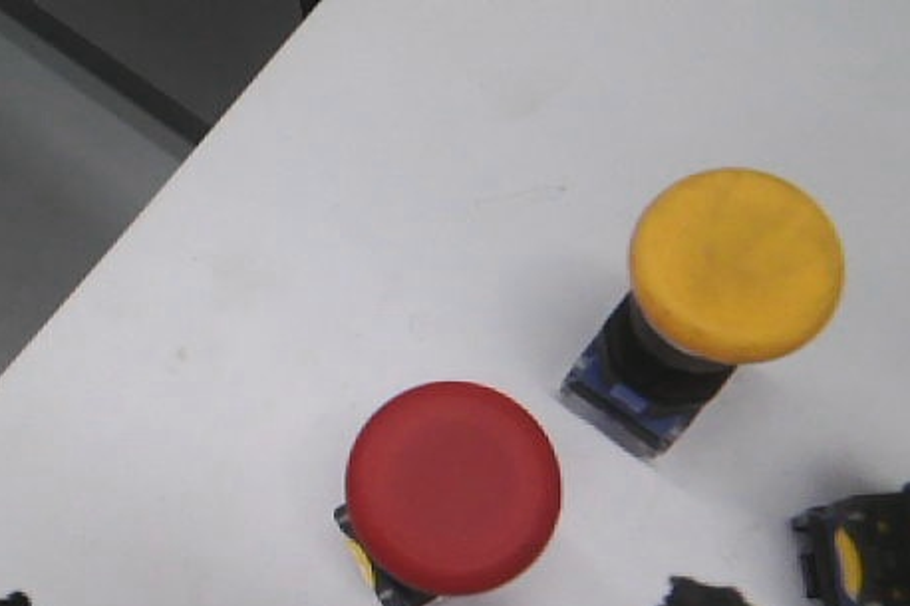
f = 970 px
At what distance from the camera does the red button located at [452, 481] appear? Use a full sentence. The red button located at [452, 481] has a depth from the camera of 0.173 m.
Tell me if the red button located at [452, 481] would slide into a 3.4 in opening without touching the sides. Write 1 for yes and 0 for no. 1
